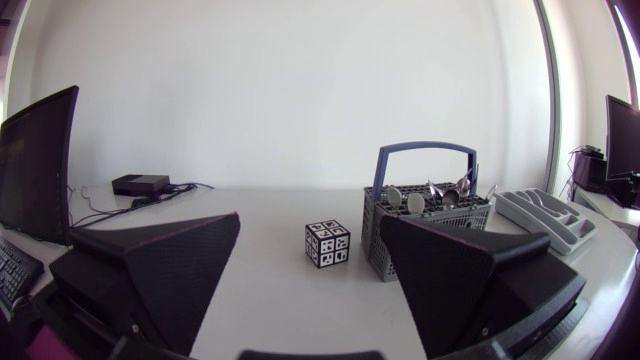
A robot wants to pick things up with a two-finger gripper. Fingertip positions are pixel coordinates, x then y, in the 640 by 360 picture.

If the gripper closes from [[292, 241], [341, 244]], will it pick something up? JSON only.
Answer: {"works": false, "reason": "finger_hits_object"}

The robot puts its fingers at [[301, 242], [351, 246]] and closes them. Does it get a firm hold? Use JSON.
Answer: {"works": true}

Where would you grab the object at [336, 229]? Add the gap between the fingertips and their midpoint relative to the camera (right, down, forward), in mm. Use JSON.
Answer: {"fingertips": [[302, 242], [351, 244]], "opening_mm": 90, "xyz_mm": [29, 146, 391]}

